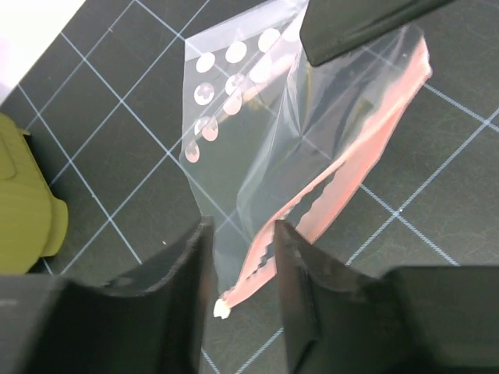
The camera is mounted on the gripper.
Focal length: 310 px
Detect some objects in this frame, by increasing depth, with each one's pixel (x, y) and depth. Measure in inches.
1. black plastic object: [330, 29]; 3.5 in
2. yellow-green plastic object: [33, 223]; 12.7 in

